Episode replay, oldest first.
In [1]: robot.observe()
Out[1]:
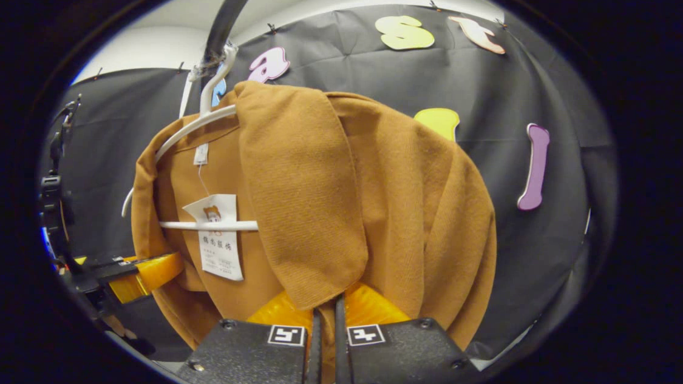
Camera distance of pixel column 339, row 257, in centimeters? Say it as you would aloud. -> Ten centimetres
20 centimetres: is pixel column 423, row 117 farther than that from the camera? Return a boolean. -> True
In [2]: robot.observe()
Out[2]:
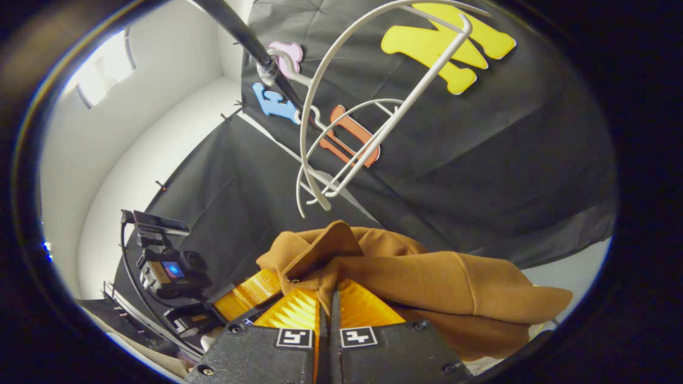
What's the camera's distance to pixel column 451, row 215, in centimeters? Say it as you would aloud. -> Seventy-eight centimetres
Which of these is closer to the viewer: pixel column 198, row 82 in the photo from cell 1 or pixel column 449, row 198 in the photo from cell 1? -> Pixel column 449, row 198 in the photo from cell 1
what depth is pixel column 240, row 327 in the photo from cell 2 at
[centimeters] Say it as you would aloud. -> Six centimetres
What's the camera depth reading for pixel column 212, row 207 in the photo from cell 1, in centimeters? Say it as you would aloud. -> Fourteen centimetres
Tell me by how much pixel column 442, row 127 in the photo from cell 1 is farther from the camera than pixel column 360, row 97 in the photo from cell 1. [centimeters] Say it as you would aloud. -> Thirty-three centimetres
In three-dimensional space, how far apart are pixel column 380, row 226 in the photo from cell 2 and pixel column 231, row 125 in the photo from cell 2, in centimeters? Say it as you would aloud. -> One hundred twenty-two centimetres
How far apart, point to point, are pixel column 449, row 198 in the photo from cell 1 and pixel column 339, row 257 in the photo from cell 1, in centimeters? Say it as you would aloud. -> Seven centimetres
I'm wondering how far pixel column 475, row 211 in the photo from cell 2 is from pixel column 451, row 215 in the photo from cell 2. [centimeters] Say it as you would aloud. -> Twelve centimetres
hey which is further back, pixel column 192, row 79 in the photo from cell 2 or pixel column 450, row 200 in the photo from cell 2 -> Pixel column 192, row 79 in the photo from cell 2
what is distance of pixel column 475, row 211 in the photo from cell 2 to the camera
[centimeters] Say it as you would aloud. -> Sixty-eight centimetres
